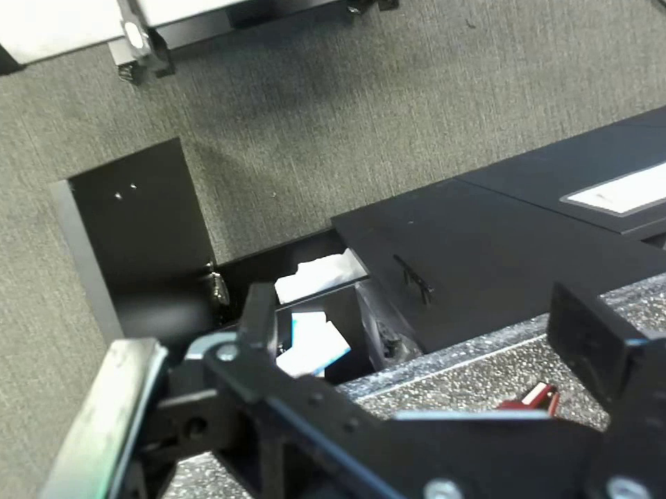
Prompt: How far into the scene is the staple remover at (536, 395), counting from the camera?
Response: 0.510 m

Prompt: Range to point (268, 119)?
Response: 1.252 m

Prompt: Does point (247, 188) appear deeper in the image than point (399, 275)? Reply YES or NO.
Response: YES

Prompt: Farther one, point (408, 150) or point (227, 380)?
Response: Point (408, 150)

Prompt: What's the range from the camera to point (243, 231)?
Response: 1.314 m

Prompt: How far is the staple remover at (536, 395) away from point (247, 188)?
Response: 0.935 m

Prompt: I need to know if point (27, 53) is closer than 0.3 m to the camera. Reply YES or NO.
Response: NO

